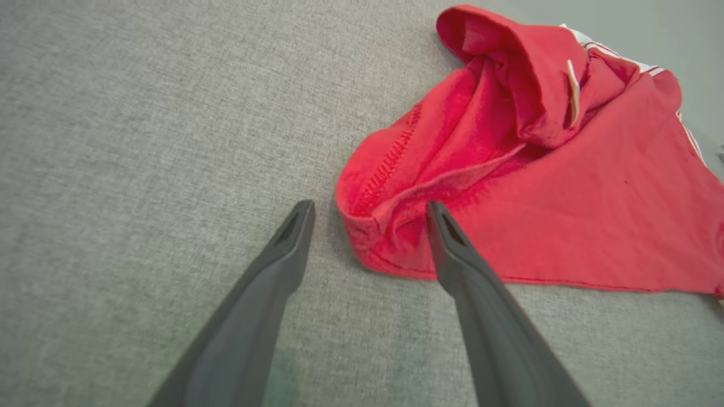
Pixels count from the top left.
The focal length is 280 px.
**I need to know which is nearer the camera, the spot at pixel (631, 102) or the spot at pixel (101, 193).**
the spot at pixel (101, 193)

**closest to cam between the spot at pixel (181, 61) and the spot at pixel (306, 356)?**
the spot at pixel (306, 356)

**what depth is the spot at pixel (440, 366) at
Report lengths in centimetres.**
roughly 10.1 cm

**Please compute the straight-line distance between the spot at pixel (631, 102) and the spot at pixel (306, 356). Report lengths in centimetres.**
roughly 26.1 cm

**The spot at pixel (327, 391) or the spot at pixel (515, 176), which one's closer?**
the spot at pixel (327, 391)

